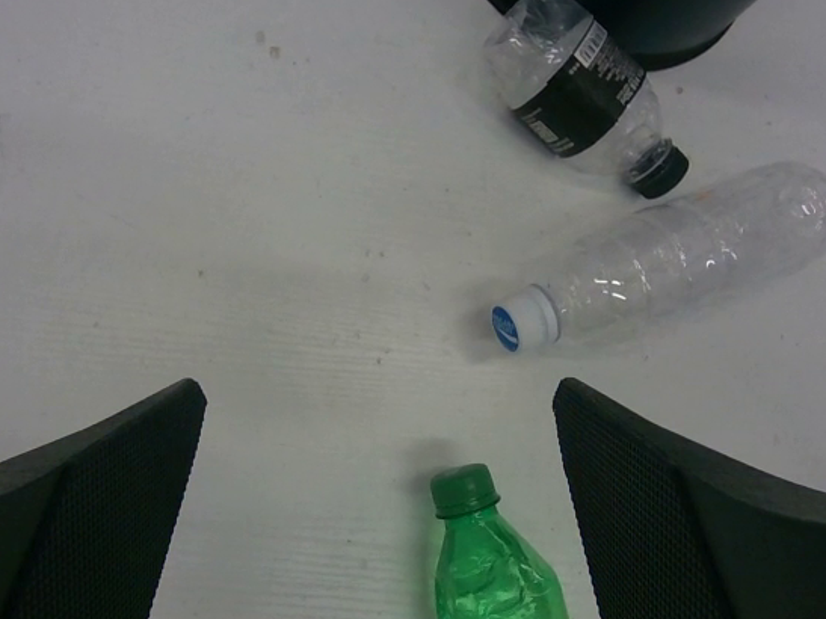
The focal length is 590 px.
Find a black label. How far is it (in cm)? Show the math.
Pixel: (597, 83)
Edges: (556, 71), (615, 122)
Size in the image = √((615 - 556)² + (122 - 71)²) = 78 px
Physical size ≈ 4.2 cm
Distance from the camera = focal length × physical size / size in the image = 590 × 4.2 / 78 = 31.8 cm
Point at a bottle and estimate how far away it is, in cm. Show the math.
Pixel: (503, 616)
Edges: (435, 595), (549, 567)
Size in the image = √((549 - 435)² + (595 - 567)²) = 117 px
Physical size ≈ 5.6 cm
Distance from the camera = focal length × physical size / size in the image = 590 × 5.6 / 117 = 28.2 cm
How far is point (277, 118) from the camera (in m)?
0.319
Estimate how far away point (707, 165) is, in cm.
37.9
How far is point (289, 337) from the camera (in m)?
0.303
